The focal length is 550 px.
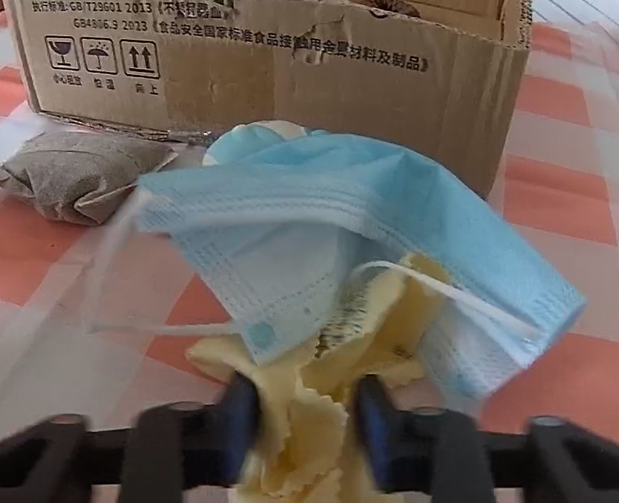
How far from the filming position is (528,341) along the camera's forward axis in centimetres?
14.1

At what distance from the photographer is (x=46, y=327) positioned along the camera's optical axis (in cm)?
18.0

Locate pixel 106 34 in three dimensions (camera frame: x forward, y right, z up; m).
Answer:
(0.229, -0.095, 0.101)

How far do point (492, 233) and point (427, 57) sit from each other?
0.078m

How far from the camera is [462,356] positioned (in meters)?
0.153

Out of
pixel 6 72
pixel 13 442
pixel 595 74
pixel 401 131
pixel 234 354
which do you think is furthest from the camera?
pixel 595 74

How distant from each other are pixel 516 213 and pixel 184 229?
0.154 m

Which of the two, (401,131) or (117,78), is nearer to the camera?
(401,131)

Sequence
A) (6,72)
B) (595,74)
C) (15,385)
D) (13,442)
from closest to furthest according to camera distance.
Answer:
(13,442) → (15,385) → (6,72) → (595,74)

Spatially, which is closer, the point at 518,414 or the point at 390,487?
the point at 390,487

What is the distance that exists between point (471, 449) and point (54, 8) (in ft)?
0.835

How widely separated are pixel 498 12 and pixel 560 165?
19.2 cm

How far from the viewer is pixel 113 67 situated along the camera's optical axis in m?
0.241

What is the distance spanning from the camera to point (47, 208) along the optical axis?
20.8cm

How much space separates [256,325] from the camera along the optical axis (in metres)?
0.140

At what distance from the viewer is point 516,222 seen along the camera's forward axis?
0.752ft

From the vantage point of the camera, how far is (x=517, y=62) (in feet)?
0.599

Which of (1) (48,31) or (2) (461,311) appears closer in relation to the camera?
(2) (461,311)

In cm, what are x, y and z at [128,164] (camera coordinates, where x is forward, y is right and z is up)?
(22.1, -7.7, 3.7)

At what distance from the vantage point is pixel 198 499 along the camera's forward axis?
14.0cm

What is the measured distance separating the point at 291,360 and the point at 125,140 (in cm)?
15.1

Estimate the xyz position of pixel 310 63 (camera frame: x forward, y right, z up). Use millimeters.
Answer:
(210, 0, 75)

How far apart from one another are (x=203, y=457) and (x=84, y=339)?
102 millimetres
